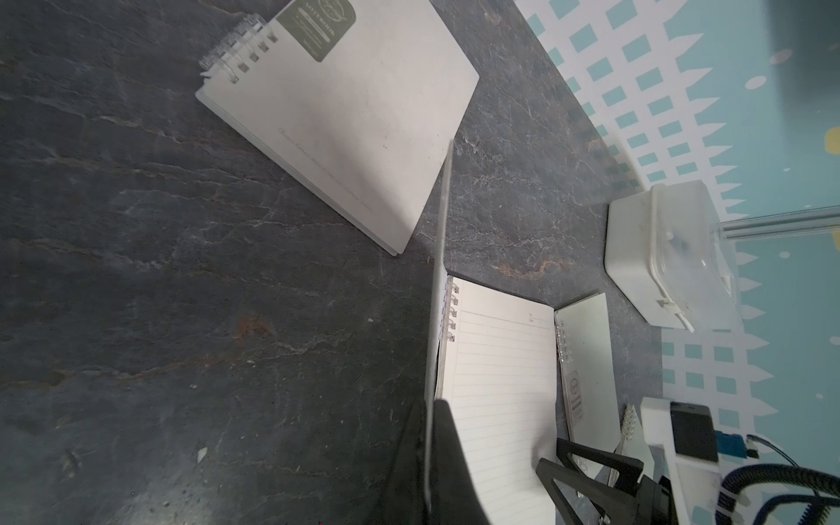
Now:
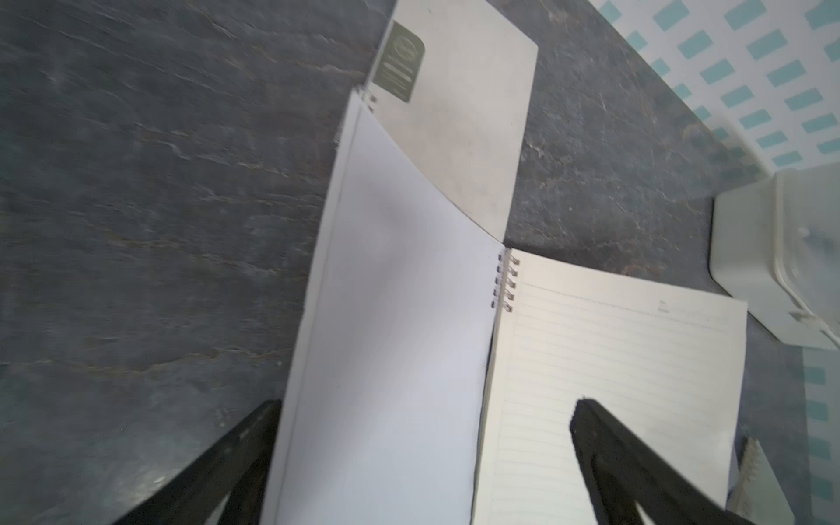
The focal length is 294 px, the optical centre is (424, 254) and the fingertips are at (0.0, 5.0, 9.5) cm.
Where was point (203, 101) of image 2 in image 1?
[38, 19]
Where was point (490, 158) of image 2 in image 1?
[409, 159]
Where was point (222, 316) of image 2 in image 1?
[71, 325]
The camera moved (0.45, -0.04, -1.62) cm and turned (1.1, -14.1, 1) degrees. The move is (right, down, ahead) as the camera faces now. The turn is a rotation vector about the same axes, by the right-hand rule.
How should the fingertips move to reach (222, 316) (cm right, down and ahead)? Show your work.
Match in image 1: (71, 325)
Lens distortion: small
With the camera's turn undone = (71, 325) rotated by (-1.1, 14.1, -1) degrees = (210, 320)
Disparity in x = 210 - 222 = -12 px
Pixels from centre = 210 - 424 = -214 px
Depth = (focal length × move right - pixels from centre × move ahead) / disparity = (294 × 0.45 - (-214) × (-1.62)) / (-12) = (132.3 - 346.68) / (-12) = -214.38 / (-12) = 17.9 cm
Right of the camera ≈ -12.3 cm
Down from the camera ≈ 3.5 cm
Offset = (right, down, depth) - fingertips = (-12.3, 3.5, 17.9) - (0.0, 5.0, 9.5) = (-12.3, -1.5, 8.4) cm
Between the fingers? no
